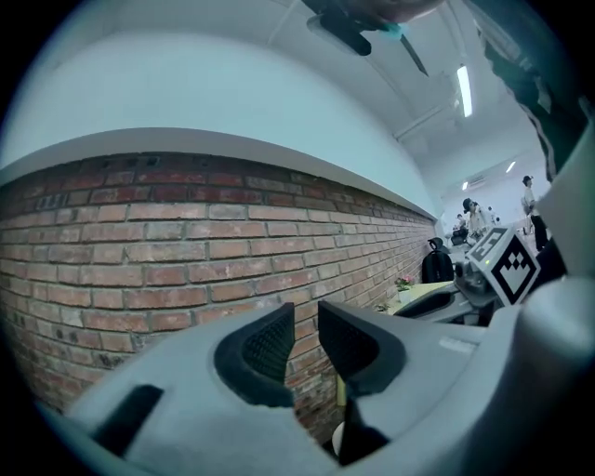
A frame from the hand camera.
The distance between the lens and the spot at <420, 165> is 95 inches.
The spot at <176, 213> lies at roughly 12 inches from the camera.
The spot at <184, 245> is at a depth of 12 inches.
